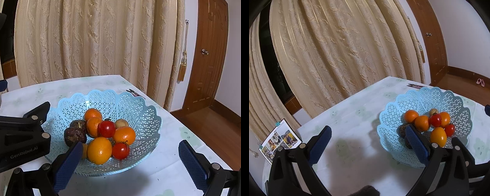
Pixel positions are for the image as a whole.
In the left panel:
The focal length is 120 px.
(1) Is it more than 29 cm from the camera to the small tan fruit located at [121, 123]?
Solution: no
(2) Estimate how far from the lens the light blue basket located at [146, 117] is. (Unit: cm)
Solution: I'd estimate 22.2 cm.
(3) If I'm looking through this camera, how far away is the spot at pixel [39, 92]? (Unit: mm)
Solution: The camera is 408 mm from the spot at pixel [39, 92].
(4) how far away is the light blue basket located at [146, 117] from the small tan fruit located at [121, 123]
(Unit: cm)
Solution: I get 5.0 cm.
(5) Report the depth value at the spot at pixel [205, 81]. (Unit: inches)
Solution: Roughly 55.5 in from the viewpoint.
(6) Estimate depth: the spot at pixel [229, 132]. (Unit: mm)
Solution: About 1167 mm.
